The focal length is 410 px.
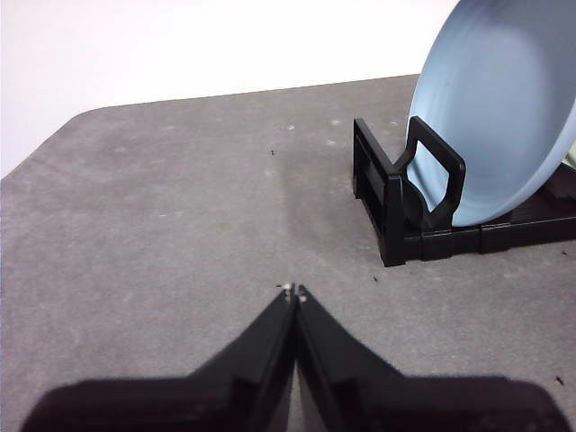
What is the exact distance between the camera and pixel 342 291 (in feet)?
0.974

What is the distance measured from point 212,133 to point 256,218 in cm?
23.8

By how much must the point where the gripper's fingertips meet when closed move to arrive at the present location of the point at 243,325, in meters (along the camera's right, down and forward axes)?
(-0.036, 0.044, 0.154)

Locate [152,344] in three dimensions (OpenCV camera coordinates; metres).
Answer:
(-0.094, 0.084, 0.271)

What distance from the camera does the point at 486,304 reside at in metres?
0.274

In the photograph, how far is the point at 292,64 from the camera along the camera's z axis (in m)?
0.699

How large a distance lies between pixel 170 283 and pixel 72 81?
539 mm

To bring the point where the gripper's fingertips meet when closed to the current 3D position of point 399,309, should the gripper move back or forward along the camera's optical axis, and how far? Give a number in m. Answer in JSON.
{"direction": "forward", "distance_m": 0.155}

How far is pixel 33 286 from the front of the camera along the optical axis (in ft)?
1.083

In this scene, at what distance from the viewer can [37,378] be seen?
25.7 centimetres

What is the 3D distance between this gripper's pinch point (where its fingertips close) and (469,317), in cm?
18.6

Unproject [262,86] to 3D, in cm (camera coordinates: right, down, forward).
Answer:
(-5.7, -22.7, 71.5)

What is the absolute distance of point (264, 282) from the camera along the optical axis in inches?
12.26

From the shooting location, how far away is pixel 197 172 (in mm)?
477

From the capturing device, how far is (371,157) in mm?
327

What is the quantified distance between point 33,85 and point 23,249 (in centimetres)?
44.0

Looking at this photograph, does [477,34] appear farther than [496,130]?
Yes

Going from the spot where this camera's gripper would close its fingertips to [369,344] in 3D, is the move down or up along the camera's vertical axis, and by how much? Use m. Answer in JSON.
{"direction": "down", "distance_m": 0.051}

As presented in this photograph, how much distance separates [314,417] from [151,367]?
19.4 cm

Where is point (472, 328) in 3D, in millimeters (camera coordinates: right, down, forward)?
(112, 70, 259)

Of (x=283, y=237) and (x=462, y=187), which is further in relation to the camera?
(x=283, y=237)

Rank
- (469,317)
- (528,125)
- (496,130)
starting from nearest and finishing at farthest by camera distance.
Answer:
(469,317)
(528,125)
(496,130)

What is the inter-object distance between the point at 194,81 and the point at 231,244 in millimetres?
448

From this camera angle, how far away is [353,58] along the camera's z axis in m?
0.702

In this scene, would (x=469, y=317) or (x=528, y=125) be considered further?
(x=528, y=125)

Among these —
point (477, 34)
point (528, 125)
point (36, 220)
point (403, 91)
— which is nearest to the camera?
point (528, 125)

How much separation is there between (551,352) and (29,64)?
2.606 ft
